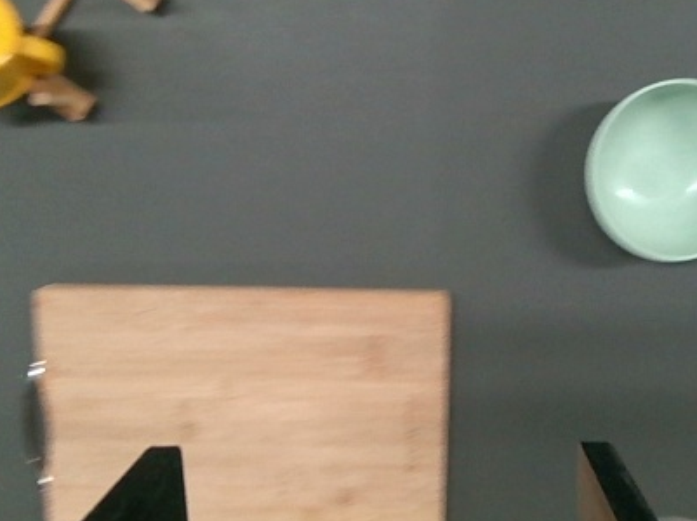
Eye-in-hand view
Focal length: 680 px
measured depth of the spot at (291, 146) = 54.8 cm
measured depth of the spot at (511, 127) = 53.0 cm
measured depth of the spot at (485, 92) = 52.8 cm
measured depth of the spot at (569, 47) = 51.6 cm
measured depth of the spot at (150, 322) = 57.3 cm
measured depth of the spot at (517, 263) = 54.8 cm
